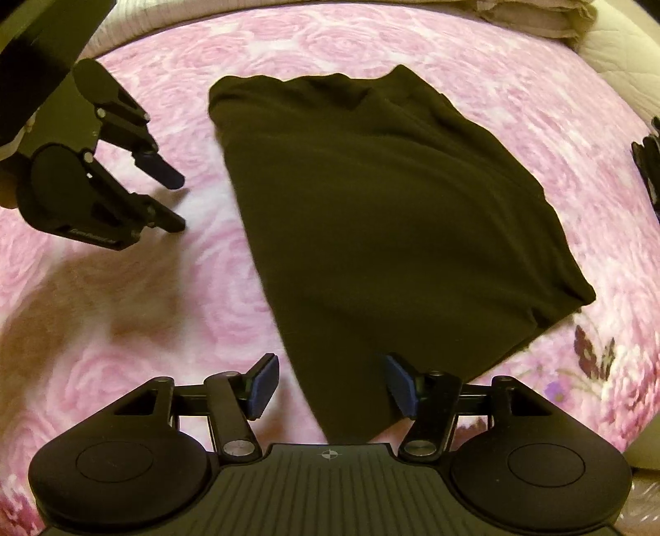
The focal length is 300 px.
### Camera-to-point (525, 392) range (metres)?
0.07

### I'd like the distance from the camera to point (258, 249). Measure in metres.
0.22

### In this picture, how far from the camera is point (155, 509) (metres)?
0.04

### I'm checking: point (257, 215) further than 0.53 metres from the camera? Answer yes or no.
no

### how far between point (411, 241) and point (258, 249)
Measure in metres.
0.11

